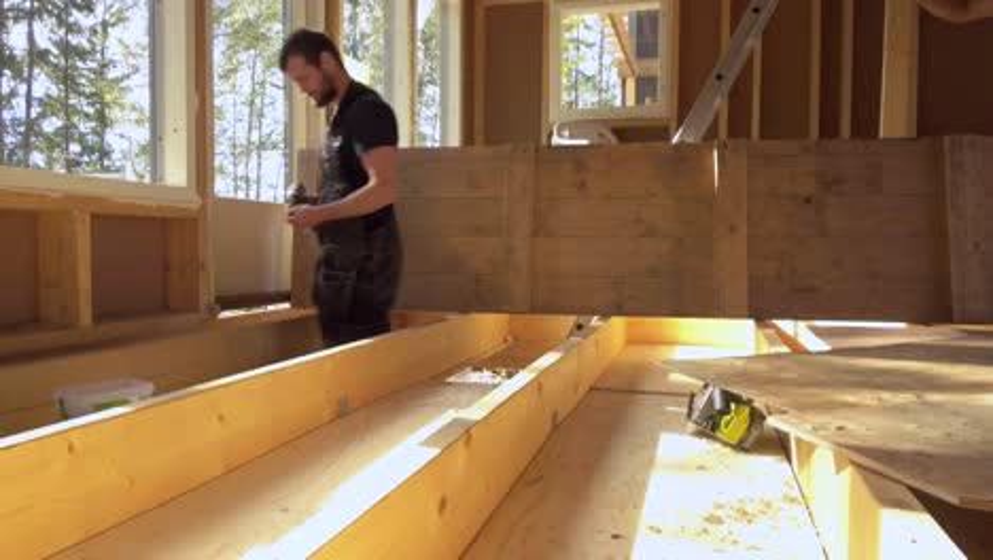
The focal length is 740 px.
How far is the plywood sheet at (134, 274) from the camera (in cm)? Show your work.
Endpoints: (129, 216), (129, 316)
Actual size ~ 34.2 cm
Apparent size = 316 - 216 = 100 px
Depth = focal length * actual size / apparent size = 740 * 34.2 / 100 = 253.1 cm
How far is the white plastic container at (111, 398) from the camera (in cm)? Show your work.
Endpoints: (57, 405), (154, 384)
Actual size ~ 22.3 cm
Apparent size = sqrt((154 - 57)**2 + (405 - 384)**2) = 99 px
Depth = focal length * actual size / apparent size = 740 * 22.3 / 99 = 166.7 cm
